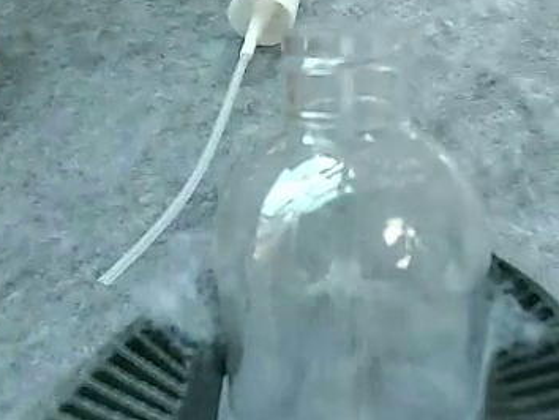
Question: Looking at this photo, what's the depth of the spot at pixel <101, 52> (m)? Digits only.
Answer: 0.252

Question: Of the spot at pixel <87, 22> and the spot at pixel <206, 150>, which is a longer way from the camera?
Answer: spot at pixel <87, 22>

Question: Along the viewing direction, how far away is the spot at pixel <273, 352> (m)? Digits only.
Answer: 0.098

Question: The spot at pixel <273, 352> is how far from the spot at pixel <206, 150> (m)? Digits only.
Answer: 0.135

